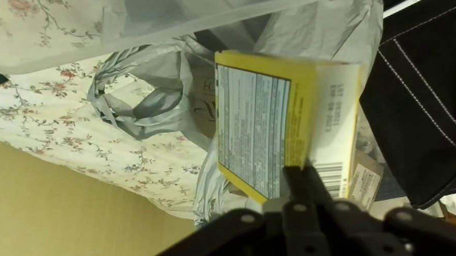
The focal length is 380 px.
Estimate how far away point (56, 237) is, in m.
1.041
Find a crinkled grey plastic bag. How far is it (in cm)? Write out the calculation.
Position in the image: (164, 62)
Endpoints: (90, 87), (190, 92)
Apparent size = sqrt((190 - 90)^2 + (92 - 87)^2) = 100 px
Actual size ≈ 10.3 cm
Distance = focal length * actual size / apparent size = 380 * 10.3 / 100 = 39.1 cm
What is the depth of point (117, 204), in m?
1.215
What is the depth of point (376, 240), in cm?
10.1
